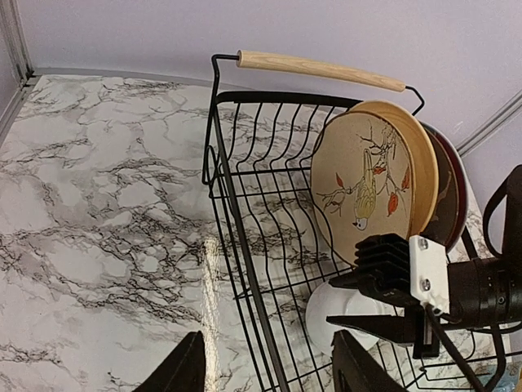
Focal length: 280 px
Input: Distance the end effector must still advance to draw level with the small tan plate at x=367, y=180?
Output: 24.6 centimeters.
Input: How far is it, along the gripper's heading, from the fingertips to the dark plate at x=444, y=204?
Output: 18.6 centimeters.
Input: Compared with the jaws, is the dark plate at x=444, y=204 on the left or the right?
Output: Right.
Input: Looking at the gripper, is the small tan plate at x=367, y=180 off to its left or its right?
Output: Right.
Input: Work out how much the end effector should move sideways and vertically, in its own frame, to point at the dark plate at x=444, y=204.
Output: 20.4 centimeters right and 2.7 centimeters down.
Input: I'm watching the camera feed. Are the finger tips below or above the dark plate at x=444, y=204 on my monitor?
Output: Below.
